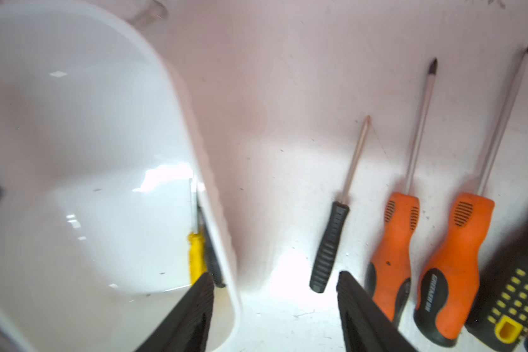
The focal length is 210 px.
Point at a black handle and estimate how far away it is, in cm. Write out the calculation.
Pixel: (328, 246)
Edge pixels: (315, 291), (342, 204)
Size in pixels = √((342 − 315)² + (291 − 204)²) = 91 px
Real size ≈ 7.2 cm
Distance from the camera = focal length × real size ÷ size in pixels = 210 × 7.2 ÷ 91 = 16.6 cm
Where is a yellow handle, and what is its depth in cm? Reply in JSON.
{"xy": [196, 238], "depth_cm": 19.7}
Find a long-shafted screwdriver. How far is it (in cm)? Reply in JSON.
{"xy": [448, 285], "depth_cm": 14.2}
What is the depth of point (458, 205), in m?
0.15
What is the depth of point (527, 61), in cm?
14.5
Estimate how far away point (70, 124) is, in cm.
17.3
